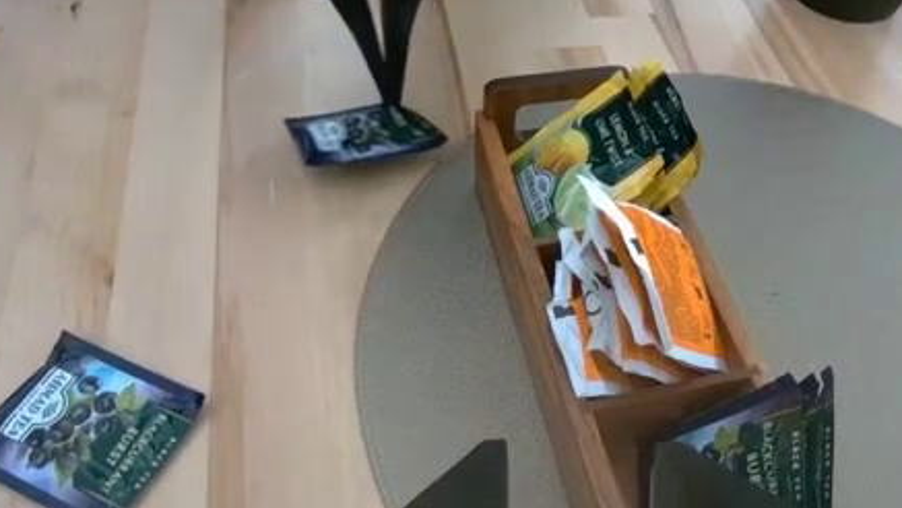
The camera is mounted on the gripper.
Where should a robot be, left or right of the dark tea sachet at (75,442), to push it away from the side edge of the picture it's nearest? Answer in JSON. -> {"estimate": "left"}
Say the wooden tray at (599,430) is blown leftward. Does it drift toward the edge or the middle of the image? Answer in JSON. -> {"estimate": "the middle"}
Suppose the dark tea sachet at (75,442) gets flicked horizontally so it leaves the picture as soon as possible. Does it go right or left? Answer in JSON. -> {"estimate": "left"}
